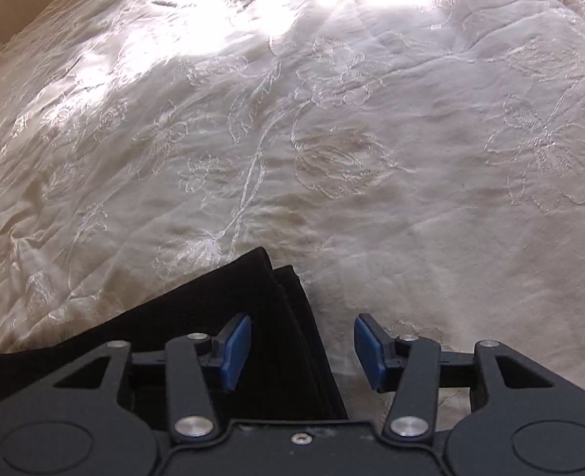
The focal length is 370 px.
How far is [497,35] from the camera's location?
218mm

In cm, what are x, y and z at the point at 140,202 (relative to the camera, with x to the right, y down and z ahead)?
(-11.8, -2.7, 26.7)

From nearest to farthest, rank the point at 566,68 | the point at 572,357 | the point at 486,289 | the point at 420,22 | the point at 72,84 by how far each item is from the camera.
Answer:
the point at 572,357 → the point at 486,289 → the point at 566,68 → the point at 420,22 → the point at 72,84

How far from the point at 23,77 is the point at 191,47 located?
2.175 feet

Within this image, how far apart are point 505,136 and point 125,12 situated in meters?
0.662

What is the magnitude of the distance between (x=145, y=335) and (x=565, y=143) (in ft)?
0.832

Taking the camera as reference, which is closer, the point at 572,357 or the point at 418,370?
the point at 418,370

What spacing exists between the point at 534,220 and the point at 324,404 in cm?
13.3

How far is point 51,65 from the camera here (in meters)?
0.579

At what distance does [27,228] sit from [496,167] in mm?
438

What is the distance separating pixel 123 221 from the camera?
265 millimetres

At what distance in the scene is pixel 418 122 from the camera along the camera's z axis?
212 millimetres

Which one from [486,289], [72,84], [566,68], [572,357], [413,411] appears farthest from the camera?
[72,84]

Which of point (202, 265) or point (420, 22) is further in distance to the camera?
point (420, 22)

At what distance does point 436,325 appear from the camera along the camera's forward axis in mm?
156

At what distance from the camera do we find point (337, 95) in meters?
0.247

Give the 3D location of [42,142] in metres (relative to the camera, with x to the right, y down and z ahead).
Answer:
(-0.342, -0.129, 0.404)

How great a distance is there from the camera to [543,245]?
14.7 cm

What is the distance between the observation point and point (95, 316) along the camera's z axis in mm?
238

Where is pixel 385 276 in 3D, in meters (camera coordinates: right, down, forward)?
(0.046, 0.019, 0.178)

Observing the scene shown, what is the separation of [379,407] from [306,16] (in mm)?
335

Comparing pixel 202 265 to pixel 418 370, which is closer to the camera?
pixel 418 370

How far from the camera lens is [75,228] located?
0.956 ft
